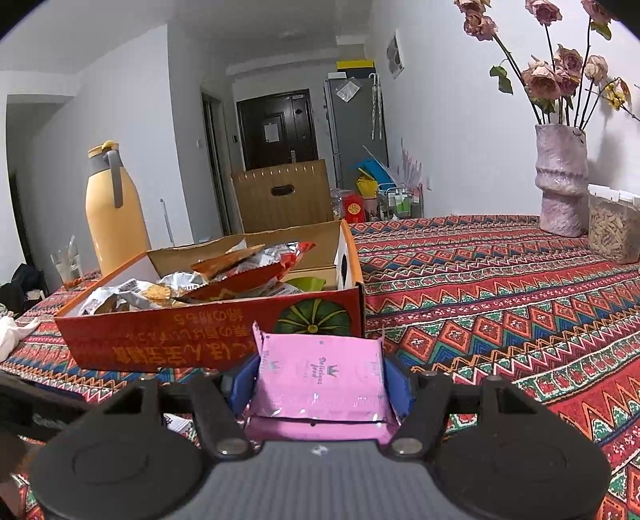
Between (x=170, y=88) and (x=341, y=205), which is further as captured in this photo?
(x=170, y=88)

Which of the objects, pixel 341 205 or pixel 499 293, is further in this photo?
pixel 341 205

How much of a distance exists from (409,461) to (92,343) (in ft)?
1.01

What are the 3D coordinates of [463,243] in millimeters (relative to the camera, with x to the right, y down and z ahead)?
(250, -82, 481)

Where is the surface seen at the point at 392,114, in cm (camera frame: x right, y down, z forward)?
(62.6, -154.1, 224.8)

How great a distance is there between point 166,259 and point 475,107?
4.060 feet

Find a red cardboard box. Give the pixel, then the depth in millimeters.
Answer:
(169, 339), 224 millimeters

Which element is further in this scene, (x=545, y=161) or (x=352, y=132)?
(x=352, y=132)

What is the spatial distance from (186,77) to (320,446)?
11.657ft

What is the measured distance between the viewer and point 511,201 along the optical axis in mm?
868

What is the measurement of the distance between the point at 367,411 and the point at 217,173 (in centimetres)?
385.9

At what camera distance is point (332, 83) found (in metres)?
2.48

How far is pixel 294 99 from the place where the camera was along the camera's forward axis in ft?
13.15

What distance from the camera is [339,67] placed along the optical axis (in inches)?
99.18

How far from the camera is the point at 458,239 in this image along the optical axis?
504mm

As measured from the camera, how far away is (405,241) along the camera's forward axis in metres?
0.52

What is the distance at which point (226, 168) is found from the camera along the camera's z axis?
3694 millimetres

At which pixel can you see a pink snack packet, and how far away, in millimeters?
[320, 377], 123 millimeters

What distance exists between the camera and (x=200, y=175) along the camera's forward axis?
2867 millimetres
